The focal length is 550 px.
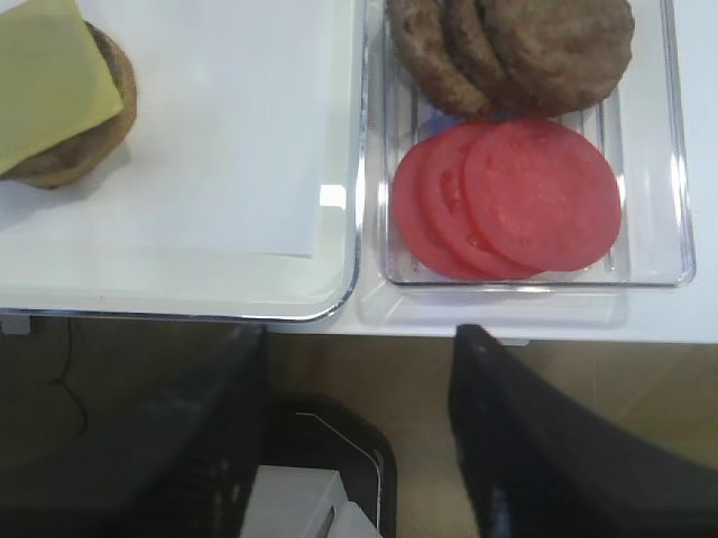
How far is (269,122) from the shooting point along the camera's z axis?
1.006 ft

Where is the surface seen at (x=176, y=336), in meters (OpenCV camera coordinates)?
(-0.344, 0.157, 1.020)

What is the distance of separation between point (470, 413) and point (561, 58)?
0.658ft

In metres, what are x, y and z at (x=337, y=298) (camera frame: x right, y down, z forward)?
(-0.013, 0.023, 0.273)

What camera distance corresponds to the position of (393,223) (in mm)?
269

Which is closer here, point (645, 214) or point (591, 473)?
point (591, 473)

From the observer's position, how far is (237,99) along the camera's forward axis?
1.017 feet

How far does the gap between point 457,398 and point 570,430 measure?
0.128 feet

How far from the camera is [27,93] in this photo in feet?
0.893

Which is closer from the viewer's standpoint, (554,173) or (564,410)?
(564,410)

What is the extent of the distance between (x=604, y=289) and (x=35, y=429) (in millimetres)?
1073

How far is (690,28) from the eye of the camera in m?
0.301

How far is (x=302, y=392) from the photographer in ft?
3.308

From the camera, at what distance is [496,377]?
9.2 cm

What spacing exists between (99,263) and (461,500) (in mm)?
852

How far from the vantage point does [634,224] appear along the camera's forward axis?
0.284 m

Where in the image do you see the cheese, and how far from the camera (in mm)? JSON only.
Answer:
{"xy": [45, 85], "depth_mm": 272}
